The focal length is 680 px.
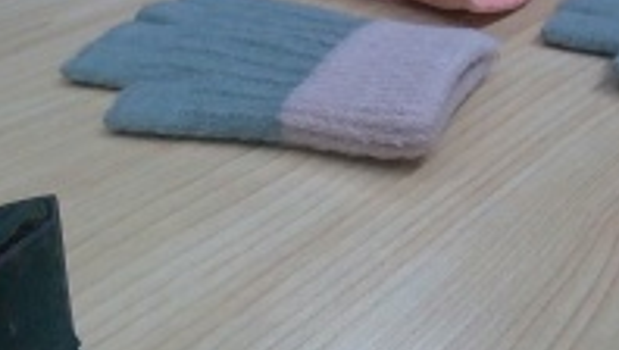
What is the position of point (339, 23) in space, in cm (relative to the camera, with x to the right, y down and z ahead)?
(1.2, -6.1, 27.8)

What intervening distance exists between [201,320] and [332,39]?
0.135 meters

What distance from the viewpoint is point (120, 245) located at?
0.195 m

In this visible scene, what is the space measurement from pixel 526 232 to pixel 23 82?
0.206 m

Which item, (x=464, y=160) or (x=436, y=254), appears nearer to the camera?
(x=436, y=254)

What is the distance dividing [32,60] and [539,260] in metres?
0.225

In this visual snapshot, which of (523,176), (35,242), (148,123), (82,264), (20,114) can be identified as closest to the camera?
(35,242)

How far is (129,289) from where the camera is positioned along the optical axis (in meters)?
0.181

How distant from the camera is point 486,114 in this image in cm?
24.1

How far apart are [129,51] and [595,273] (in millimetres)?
195

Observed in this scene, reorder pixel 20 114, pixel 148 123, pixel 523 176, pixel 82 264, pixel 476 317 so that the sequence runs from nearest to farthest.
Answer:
1. pixel 476 317
2. pixel 82 264
3. pixel 523 176
4. pixel 148 123
5. pixel 20 114

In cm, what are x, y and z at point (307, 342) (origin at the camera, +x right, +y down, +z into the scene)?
(0.0, 4.1, 16.3)

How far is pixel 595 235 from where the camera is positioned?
18.7 centimetres

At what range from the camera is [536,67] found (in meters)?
0.267

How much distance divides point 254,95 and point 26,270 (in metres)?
0.166

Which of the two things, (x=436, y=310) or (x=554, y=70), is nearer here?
(x=436, y=310)

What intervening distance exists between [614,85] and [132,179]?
17.8 centimetres

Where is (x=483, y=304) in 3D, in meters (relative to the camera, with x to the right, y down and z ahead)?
(0.044, 0.033, 0.169)

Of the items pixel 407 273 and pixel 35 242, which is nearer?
pixel 35 242

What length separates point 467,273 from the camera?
0.178 m

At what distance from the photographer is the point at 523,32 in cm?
29.4

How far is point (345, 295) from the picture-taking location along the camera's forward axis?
0.174m

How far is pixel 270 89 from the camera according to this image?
24.1 cm
